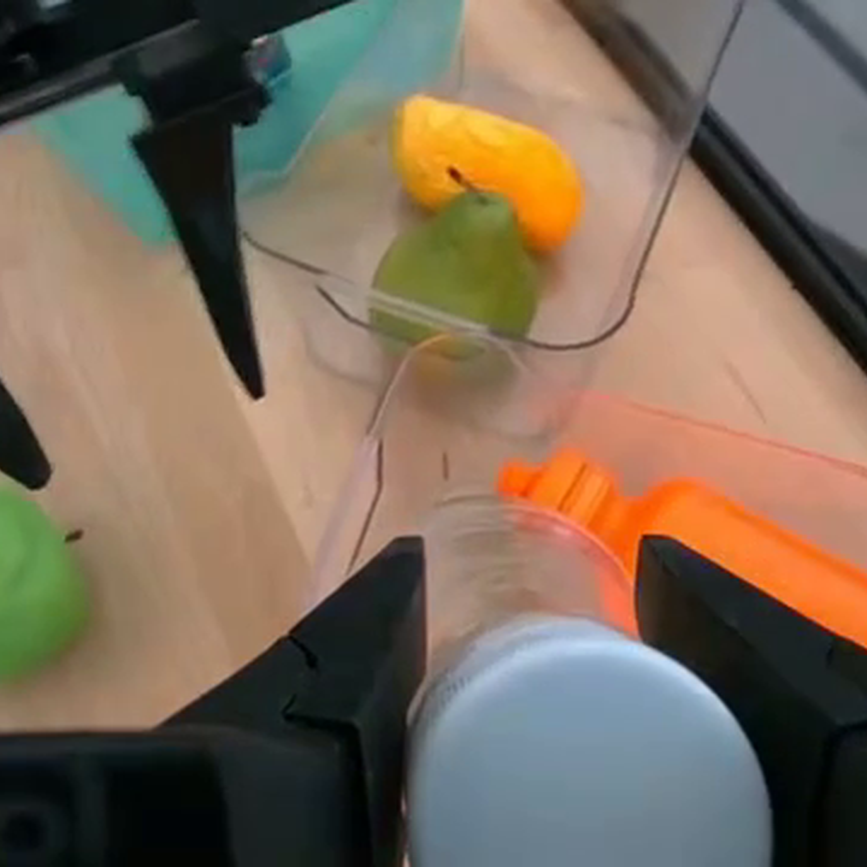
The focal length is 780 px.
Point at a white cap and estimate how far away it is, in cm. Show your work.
Location: (586, 767)
Edges: (413, 741), (747, 741)
Apparent span = 747 − 413 = 334 px
Actual span ≈ 2.8 cm
Distance = focal length × actual span / apparent span = 780 × 2.8 / 334 = 6.5 cm
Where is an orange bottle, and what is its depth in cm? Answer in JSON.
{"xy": [682, 509], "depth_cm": 29.0}
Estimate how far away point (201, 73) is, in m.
0.162
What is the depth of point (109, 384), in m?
0.366
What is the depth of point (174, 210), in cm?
17.5
